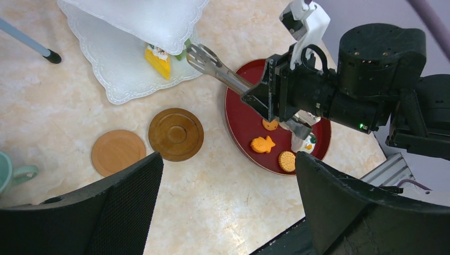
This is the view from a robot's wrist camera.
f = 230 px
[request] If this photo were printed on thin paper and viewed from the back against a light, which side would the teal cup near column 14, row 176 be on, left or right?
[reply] right
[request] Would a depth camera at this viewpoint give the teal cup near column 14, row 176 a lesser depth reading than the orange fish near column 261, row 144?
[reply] yes
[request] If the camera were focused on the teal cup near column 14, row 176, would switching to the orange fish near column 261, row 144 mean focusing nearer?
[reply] no
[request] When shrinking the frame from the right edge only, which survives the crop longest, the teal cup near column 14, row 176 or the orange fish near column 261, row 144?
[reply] the teal cup
